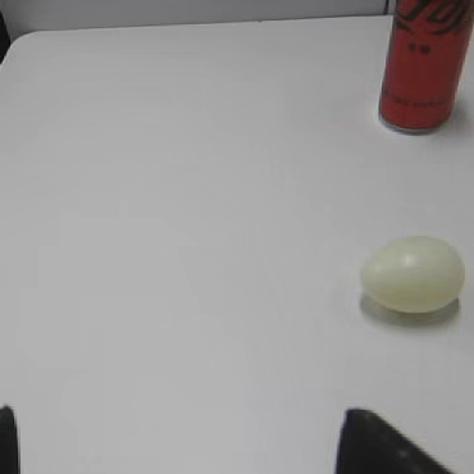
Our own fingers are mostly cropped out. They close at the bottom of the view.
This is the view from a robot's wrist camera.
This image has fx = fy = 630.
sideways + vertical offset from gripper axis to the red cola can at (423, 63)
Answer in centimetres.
17.8 centimetres to the right, 6.2 centimetres up
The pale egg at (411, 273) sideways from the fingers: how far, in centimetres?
13.5 centimetres to the right
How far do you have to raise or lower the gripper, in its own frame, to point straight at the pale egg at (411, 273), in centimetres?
4.3 centimetres down
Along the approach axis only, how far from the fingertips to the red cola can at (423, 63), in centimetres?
37.2 centimetres
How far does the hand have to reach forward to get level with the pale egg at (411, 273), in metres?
0.232 metres
